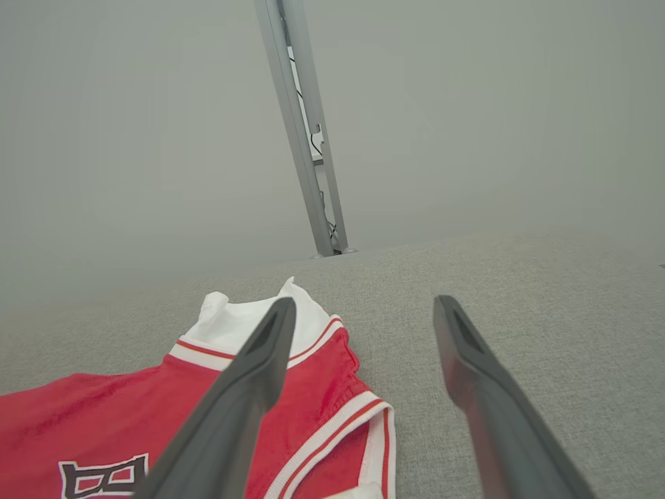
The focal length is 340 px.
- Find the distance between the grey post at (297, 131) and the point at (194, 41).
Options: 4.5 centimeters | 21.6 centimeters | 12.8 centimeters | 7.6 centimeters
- 21.6 centimeters
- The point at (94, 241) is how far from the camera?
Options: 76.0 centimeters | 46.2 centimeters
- 76.0 centimeters
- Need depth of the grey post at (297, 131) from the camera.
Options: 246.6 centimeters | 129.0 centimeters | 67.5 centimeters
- 67.5 centimeters
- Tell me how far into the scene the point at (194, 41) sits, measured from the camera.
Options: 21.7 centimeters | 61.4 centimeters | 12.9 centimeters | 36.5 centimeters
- 61.4 centimeters
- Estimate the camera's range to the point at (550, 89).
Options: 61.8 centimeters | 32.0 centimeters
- 61.8 centimeters
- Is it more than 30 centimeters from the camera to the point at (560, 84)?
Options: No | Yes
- Yes
